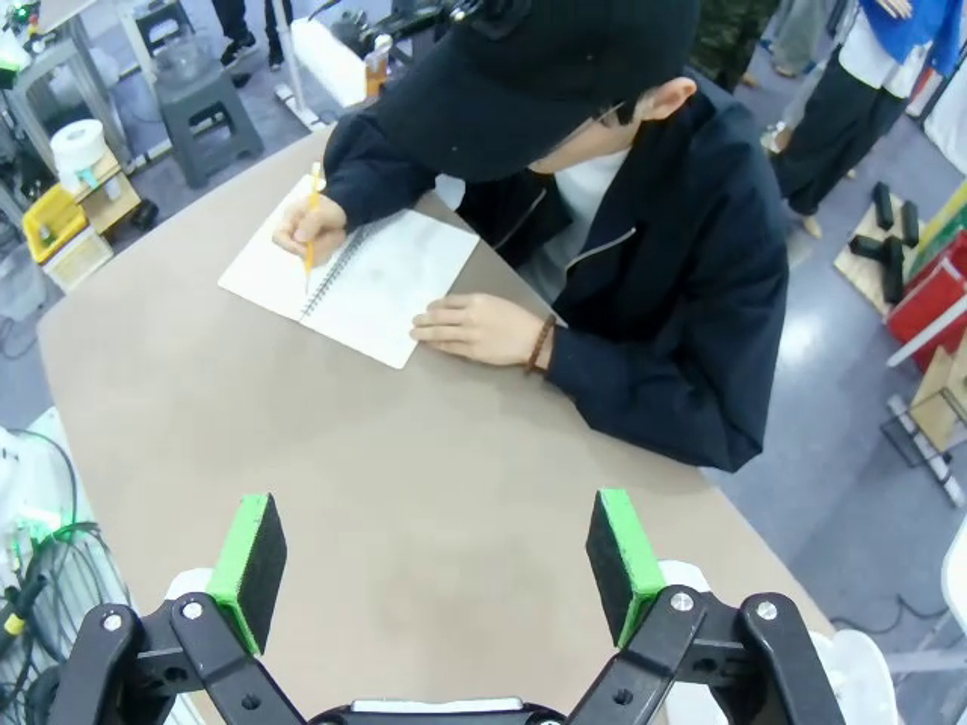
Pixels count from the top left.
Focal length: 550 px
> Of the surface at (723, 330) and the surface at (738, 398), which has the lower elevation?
Of the surface at (723, 330) and the surface at (738, 398), the surface at (738, 398) is lower.
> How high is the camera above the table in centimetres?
The lens's height over the table is 55.5 centimeters.
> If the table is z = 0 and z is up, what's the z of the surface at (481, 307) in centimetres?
The surface at (481, 307) is 5.8 centimeters above the table.
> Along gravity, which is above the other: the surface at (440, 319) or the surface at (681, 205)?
Of the surface at (440, 319) and the surface at (681, 205), the surface at (681, 205) is higher.
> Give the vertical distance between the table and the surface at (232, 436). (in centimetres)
The surface at (232, 436) is 0.0 centimeters above the table.
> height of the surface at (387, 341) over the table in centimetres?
The surface at (387, 341) is 0.0 centimeters above the table.
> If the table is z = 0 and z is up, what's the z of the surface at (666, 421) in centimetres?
Relative to the table, the height of the surface at (666, 421) is 6.5 centimeters.
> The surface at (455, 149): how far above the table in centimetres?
Measured up from the table, the surface at (455, 149) is at 29.1 centimeters.
